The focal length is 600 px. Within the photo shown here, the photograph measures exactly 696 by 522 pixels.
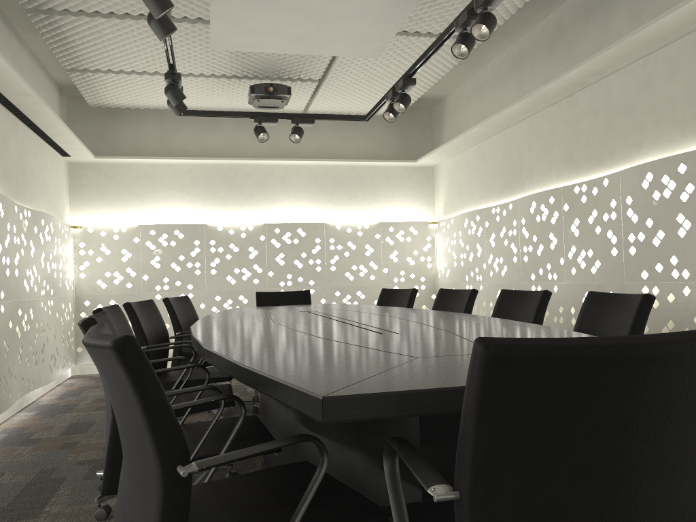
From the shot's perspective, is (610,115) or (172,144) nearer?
(610,115)

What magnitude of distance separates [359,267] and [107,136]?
282 centimetres

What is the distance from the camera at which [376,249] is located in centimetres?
626

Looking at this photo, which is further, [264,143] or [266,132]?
[264,143]

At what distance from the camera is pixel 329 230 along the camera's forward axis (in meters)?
6.16

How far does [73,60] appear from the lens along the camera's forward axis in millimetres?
4408

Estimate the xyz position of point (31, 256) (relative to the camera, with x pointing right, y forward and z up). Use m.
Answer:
(-2.25, 4.28, 0.03)

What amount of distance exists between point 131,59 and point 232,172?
5.93 feet

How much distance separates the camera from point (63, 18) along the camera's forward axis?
373 centimetres

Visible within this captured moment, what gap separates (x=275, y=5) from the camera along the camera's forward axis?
289 centimetres

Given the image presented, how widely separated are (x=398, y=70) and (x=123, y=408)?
4296mm

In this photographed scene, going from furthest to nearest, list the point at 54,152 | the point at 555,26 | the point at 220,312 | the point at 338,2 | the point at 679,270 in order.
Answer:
the point at 54,152 > the point at 555,26 > the point at 220,312 > the point at 679,270 > the point at 338,2

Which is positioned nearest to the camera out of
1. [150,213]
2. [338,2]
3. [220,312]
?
[338,2]

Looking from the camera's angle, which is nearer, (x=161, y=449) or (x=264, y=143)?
(x=161, y=449)

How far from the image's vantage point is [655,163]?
3.20 metres

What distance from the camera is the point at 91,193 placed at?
5795 millimetres

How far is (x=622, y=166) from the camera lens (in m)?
3.59

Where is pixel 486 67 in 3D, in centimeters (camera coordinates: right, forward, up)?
(122, 529, 170)

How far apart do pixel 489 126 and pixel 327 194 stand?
79.2 inches

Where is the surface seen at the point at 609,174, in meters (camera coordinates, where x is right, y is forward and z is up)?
(1.57, 3.62, 0.52)

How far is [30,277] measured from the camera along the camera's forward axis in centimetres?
422

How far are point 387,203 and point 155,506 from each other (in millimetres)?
5625

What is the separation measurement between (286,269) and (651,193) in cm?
362
